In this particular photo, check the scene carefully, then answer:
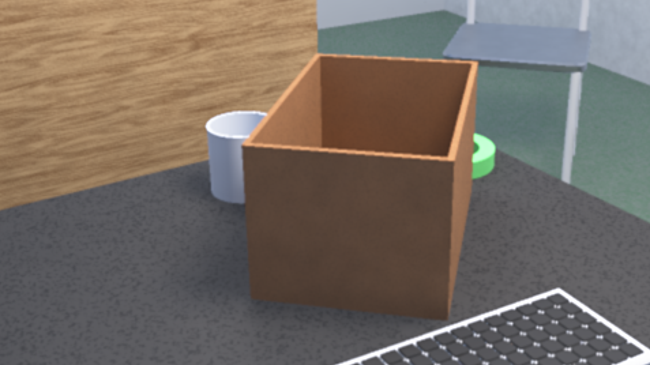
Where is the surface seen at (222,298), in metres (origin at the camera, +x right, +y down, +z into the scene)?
(-0.104, 0.119, 0.906)

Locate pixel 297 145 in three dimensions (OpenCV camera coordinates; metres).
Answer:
(-0.031, -0.043, 1.017)

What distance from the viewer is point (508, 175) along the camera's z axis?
1164 millimetres

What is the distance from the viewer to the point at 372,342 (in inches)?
32.80

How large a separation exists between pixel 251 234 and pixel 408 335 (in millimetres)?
180

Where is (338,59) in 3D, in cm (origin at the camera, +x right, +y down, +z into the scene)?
(1.7, -15.3, 108.6)

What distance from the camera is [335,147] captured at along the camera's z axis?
1.138 m

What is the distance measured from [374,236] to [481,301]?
0.140 meters

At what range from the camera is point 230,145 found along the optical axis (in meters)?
1.071

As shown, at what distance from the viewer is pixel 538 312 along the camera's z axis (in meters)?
0.847

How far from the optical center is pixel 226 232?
103.5 cm

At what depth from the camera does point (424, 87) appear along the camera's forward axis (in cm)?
107.6

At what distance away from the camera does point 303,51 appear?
5.330 ft

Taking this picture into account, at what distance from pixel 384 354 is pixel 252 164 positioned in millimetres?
215

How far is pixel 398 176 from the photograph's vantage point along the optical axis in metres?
0.809
